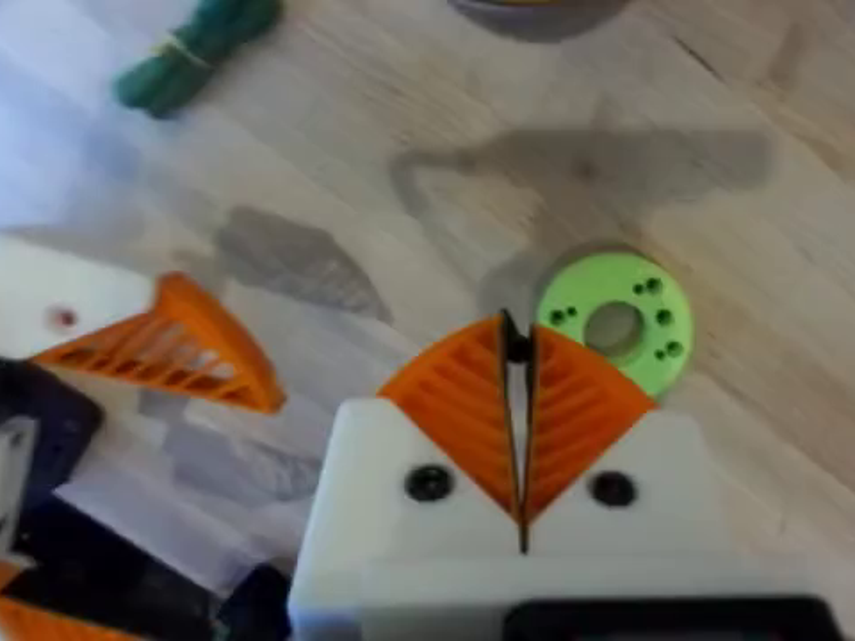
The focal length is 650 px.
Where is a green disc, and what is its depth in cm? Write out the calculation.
Location: (608, 283)
Endpoints: (561, 271), (690, 354)
Span in pixels = √((690 − 561)² + (354 − 271)²) = 153 px
Actual span ≈ 8.8 cm
Depth = focal length × actual span / span in pixels = 650 × 8.8 / 153 = 37.4 cm
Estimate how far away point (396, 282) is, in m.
0.384
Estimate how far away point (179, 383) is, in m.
0.225
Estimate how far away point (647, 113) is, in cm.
36.3
